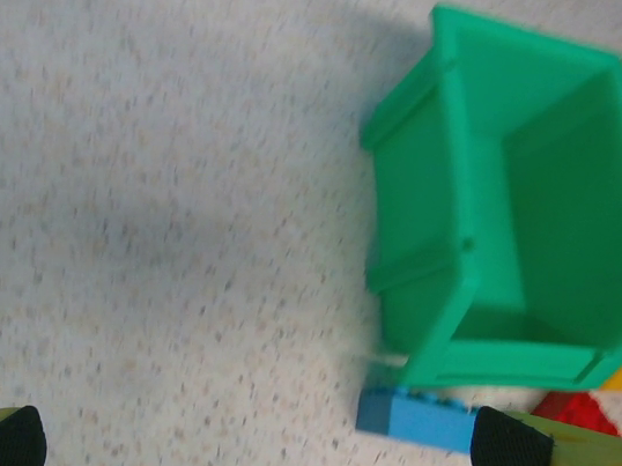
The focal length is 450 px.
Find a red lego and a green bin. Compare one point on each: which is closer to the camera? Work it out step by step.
Red lego: pixel (577, 409), depth: about 24.8 cm
Green bin: pixel (495, 274), depth: about 27.8 cm
Compare the depths: 24.8 < 27.8
Answer: red lego
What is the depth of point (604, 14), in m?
0.38
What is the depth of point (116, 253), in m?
0.22
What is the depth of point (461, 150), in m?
0.20
